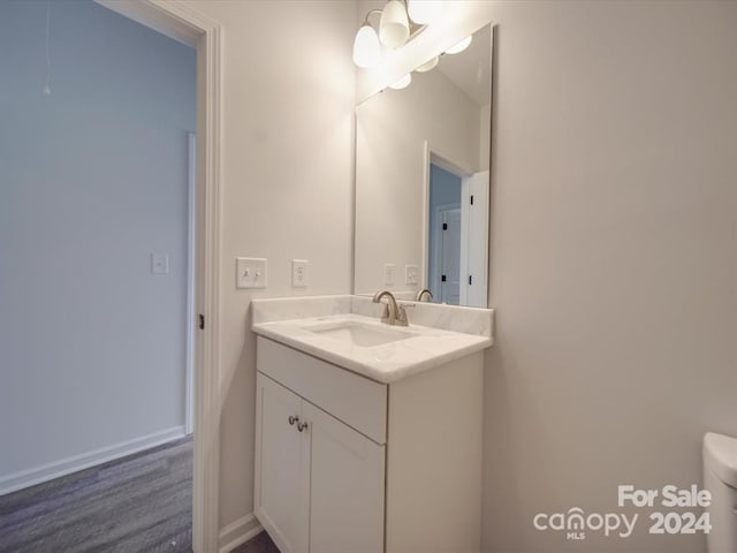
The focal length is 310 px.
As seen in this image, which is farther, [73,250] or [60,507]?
[73,250]

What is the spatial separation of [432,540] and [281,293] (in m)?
0.96

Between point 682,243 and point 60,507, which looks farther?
point 60,507

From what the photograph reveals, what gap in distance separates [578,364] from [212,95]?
1475 millimetres

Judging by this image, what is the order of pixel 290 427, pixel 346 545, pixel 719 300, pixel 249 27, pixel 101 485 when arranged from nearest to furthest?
pixel 719 300 < pixel 346 545 < pixel 290 427 < pixel 249 27 < pixel 101 485

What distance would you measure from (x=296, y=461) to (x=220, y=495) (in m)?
0.43

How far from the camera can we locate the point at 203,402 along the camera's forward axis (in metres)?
1.12

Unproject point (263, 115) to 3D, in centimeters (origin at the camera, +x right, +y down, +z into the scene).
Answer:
(-42, -64, 124)

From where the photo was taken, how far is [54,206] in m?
1.55

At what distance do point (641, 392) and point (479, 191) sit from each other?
73cm

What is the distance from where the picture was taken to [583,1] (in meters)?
0.86

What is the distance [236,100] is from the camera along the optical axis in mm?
1170

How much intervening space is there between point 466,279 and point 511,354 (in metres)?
0.29

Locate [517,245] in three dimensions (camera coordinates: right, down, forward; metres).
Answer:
(0.48, -0.10, 0.99)

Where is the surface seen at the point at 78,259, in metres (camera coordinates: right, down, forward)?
(-1.52, -0.09, 1.62)

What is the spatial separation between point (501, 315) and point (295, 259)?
85cm

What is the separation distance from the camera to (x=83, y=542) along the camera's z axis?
1.17m

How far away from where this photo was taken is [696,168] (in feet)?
2.30

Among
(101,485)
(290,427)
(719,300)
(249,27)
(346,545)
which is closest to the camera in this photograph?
(719,300)

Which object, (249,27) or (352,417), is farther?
(249,27)

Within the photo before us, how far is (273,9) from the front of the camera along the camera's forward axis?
4.15ft

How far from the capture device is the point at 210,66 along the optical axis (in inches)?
43.3

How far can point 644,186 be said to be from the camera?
0.77m
